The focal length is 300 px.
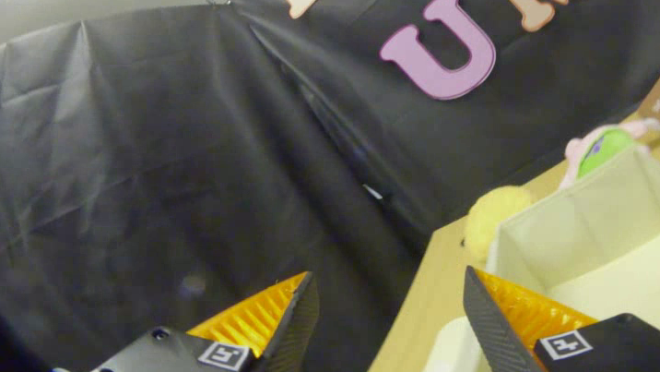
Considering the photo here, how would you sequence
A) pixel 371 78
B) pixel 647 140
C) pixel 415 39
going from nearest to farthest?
pixel 647 140 → pixel 415 39 → pixel 371 78

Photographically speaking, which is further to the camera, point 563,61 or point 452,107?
point 452,107

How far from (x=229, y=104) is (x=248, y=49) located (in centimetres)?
30.3

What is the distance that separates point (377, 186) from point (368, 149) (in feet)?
0.520

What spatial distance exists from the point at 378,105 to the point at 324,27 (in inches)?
14.81

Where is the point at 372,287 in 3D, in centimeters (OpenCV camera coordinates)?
(12.1, 36.9, 90.1)

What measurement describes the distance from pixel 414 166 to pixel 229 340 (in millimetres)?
986

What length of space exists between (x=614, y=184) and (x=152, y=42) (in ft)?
4.103

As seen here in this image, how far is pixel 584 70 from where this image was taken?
1.848 ft

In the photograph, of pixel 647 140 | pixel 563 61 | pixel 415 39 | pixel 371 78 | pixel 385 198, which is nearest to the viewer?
pixel 647 140

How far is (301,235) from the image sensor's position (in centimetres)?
86.4

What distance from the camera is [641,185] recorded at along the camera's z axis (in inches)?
8.30

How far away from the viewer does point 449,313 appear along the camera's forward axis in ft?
1.808

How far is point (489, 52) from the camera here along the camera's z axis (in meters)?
0.694

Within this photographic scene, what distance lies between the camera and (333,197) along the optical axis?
96.1 centimetres

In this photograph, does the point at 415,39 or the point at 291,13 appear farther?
the point at 291,13

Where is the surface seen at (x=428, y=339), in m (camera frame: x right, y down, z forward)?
(0.180, 0.367, 0.523)

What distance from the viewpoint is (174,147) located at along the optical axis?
0.768 m

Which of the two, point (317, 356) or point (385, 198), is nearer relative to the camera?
point (317, 356)

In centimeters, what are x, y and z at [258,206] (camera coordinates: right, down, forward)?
(-20.3, 6.7, 83.7)

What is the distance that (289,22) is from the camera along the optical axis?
96.4 cm

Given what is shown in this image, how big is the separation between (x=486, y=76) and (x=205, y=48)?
3.123 ft

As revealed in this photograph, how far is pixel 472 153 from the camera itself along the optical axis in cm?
87.9
